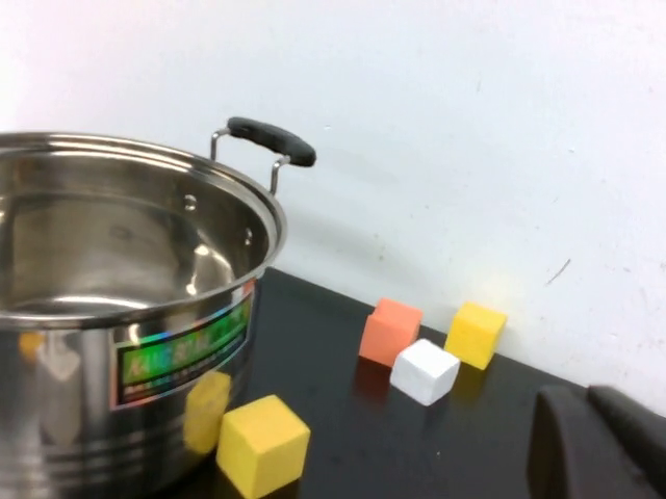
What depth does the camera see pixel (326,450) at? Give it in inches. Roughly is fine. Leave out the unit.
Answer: 16
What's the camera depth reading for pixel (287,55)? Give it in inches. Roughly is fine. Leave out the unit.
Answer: 21
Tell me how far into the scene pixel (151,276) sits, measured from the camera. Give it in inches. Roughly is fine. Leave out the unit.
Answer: 18
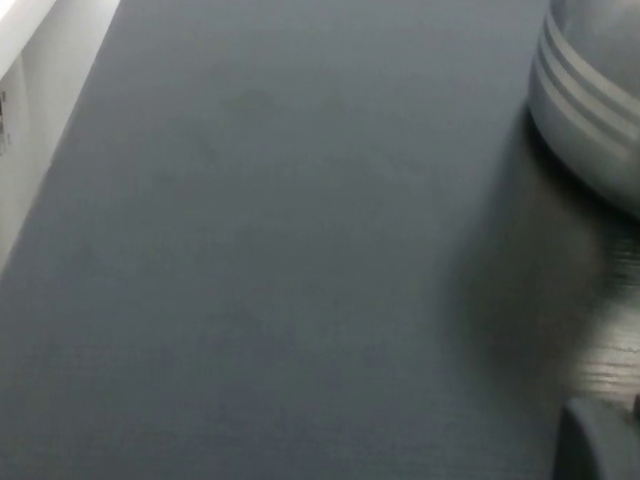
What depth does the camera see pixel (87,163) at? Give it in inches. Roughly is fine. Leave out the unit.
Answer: 14
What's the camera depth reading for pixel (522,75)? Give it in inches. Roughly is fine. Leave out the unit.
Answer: 18
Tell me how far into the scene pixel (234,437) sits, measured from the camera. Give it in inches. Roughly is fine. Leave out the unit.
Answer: 11
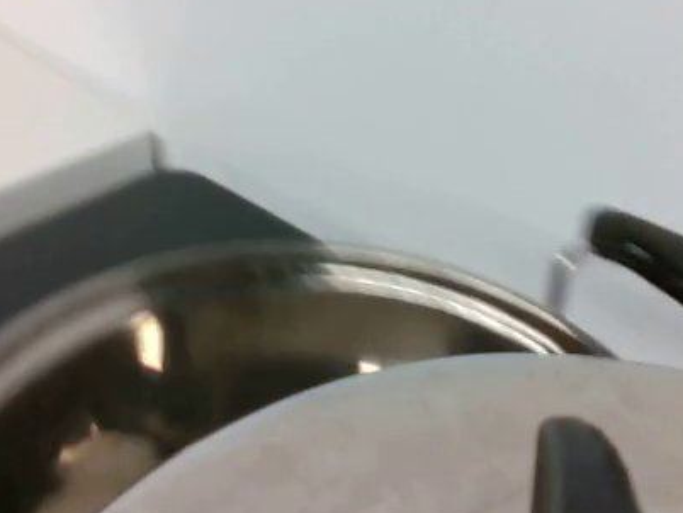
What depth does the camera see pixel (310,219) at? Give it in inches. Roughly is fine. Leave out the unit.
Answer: 24
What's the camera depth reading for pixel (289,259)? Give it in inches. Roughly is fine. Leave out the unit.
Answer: 15
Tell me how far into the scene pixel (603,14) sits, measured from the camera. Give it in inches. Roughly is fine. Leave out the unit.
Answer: 17
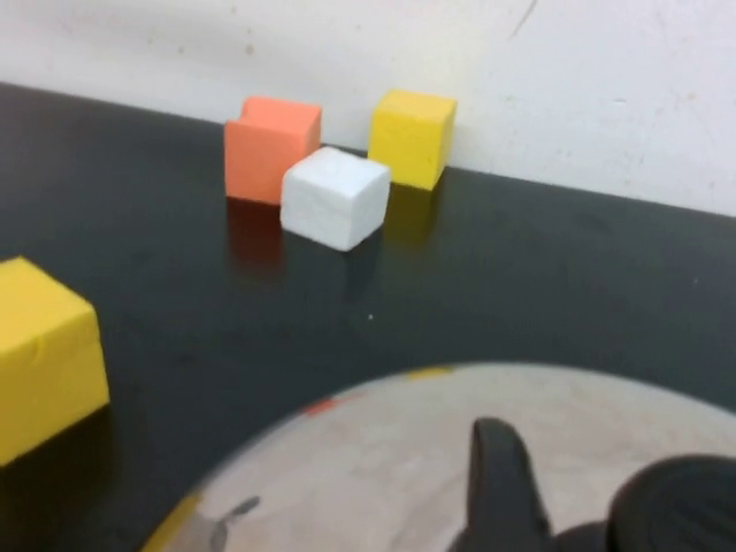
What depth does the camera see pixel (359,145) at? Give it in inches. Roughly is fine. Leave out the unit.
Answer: 16
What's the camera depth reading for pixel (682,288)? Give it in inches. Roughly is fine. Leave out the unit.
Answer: 12
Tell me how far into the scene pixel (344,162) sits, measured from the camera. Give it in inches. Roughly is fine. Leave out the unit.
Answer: 12
